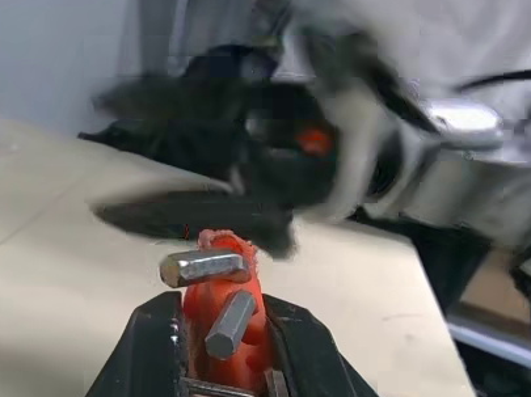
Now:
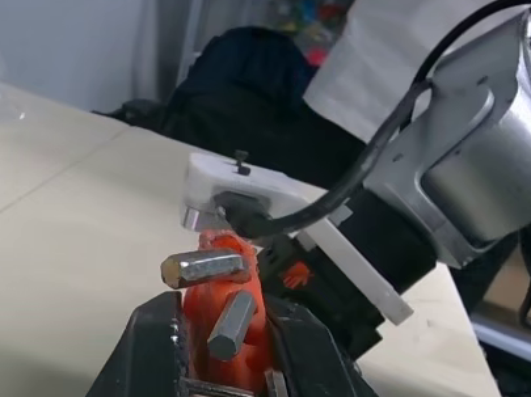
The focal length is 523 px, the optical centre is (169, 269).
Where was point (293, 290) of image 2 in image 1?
hidden
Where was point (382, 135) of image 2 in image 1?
moved
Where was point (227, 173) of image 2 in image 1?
moved
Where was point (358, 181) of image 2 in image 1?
moved
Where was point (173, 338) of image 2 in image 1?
on the gripper
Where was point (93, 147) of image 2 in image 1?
[84, 174]
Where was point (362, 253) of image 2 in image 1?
moved
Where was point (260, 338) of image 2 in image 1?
on the gripper
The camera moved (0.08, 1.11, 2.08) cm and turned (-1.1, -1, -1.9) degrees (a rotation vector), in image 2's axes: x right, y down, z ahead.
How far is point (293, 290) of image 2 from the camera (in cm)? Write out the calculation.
Match in image 1: hidden, so can't triangulate
Depth ≈ 20.3 cm
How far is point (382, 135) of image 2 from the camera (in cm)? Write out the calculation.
Match in image 1: it moved, so can't triangulate
Depth ≈ 18.0 cm
